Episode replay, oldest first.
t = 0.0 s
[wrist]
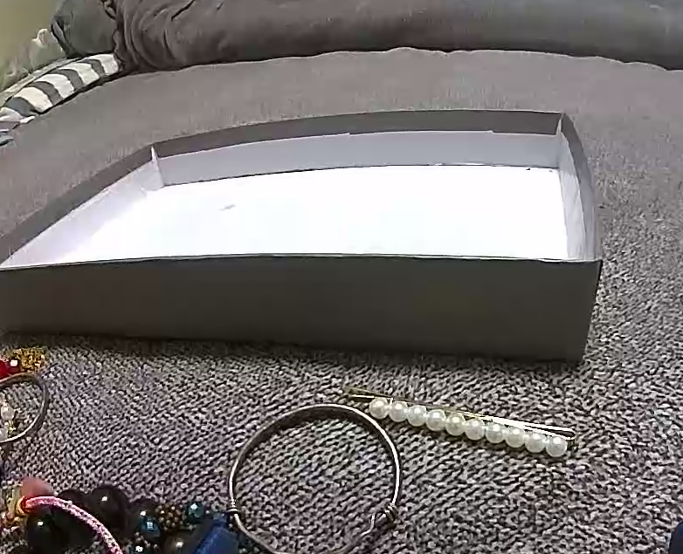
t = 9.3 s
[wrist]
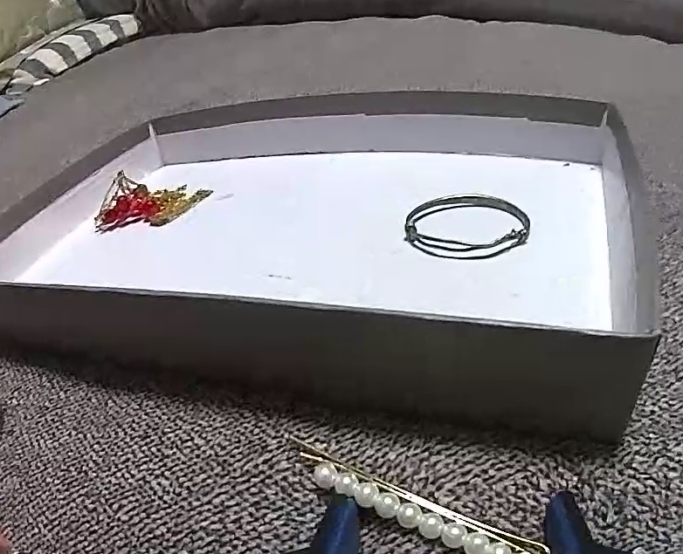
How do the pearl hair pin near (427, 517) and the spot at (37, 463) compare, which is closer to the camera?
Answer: pearl hair pin near (427, 517)
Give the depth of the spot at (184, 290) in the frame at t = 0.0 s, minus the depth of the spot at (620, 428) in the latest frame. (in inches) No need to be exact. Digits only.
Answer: 3
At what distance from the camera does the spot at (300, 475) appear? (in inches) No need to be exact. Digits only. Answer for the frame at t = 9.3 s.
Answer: 5
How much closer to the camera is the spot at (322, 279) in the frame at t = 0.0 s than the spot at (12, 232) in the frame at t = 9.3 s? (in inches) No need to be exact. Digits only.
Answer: 4
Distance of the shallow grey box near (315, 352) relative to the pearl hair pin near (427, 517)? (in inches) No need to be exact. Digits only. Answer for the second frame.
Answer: 2
